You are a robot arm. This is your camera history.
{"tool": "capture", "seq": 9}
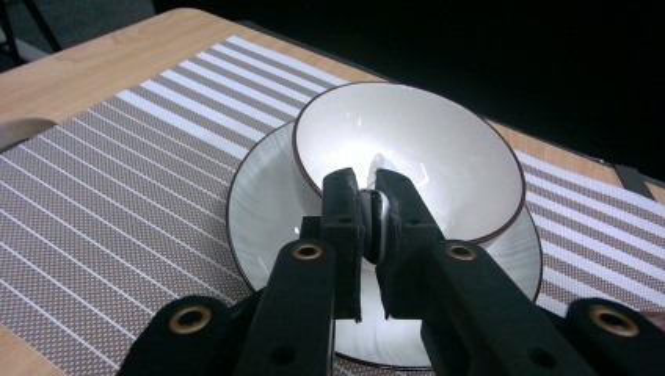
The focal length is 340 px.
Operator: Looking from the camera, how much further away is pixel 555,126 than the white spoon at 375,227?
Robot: 109.3 cm
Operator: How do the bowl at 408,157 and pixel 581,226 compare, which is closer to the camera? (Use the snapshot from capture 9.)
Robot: The bowl at 408,157
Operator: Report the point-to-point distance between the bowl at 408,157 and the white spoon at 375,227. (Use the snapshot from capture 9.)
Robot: 12.7 cm
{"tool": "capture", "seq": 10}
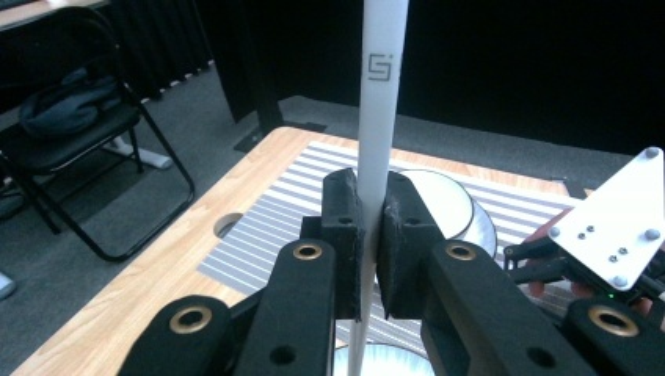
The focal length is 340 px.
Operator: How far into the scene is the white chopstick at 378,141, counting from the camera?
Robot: 8.0 cm
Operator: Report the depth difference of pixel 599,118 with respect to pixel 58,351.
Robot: 84.4 cm
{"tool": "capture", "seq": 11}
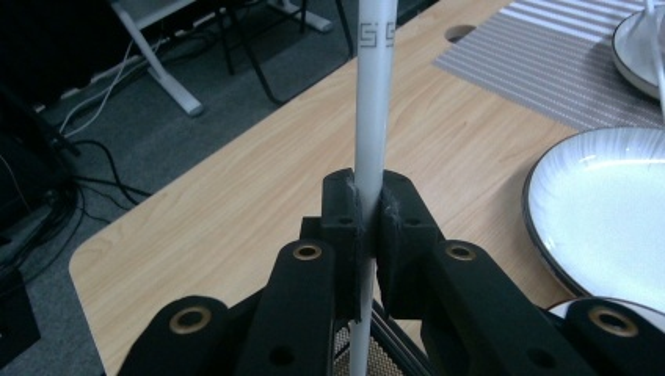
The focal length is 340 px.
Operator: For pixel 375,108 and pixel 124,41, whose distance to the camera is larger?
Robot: Pixel 124,41
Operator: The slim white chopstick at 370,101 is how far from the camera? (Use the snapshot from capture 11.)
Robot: 8.3 cm
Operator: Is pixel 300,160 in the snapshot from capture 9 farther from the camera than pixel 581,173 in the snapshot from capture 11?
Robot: Nope
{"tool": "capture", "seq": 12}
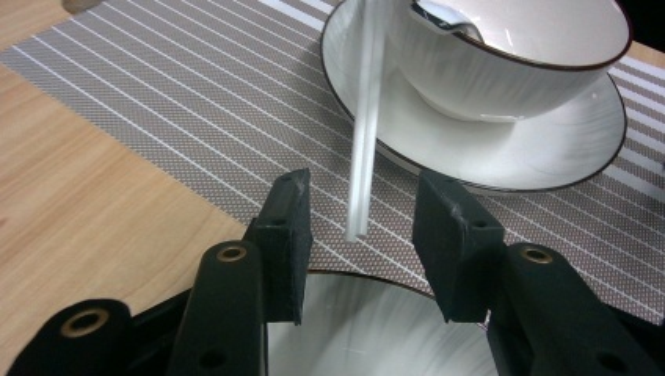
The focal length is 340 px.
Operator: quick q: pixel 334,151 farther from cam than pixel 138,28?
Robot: Nope
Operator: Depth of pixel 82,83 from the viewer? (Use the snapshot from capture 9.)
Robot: 28.4 cm
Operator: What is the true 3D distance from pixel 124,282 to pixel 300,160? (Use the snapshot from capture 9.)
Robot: 11.7 cm
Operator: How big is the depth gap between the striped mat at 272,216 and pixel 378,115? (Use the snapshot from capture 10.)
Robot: 41.1 cm
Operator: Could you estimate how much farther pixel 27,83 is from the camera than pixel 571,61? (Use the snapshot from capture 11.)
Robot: 115.0 cm
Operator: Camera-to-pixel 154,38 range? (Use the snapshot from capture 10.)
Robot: 207.6 cm
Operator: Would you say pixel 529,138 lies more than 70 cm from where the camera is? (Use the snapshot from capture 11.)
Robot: Nope
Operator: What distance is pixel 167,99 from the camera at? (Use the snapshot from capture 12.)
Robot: 19.7 cm
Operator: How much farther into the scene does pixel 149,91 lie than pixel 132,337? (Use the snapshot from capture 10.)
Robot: 176.2 cm
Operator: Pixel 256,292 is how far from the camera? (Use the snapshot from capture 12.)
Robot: 6.0 cm
